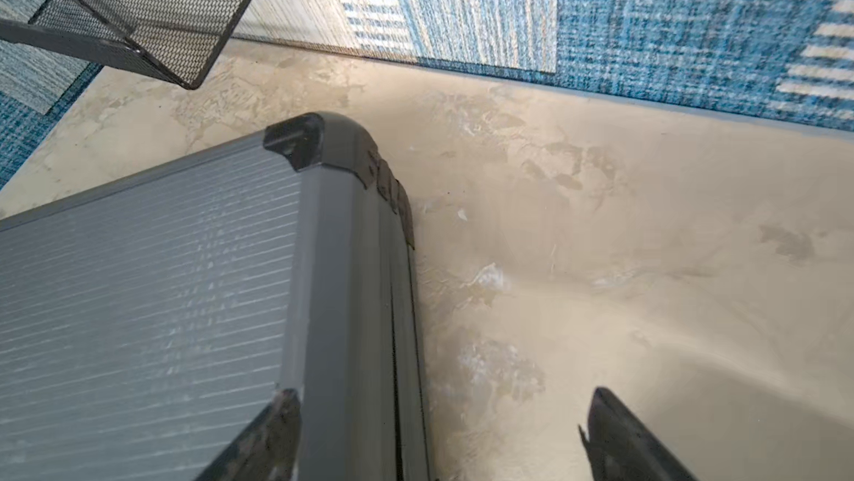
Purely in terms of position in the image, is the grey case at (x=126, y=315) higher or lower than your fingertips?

higher

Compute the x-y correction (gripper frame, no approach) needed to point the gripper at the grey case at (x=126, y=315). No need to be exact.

left 156 mm, down 38 mm

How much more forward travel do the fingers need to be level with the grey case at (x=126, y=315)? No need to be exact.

about 75 mm

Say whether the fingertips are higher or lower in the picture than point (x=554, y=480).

higher

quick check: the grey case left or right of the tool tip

left

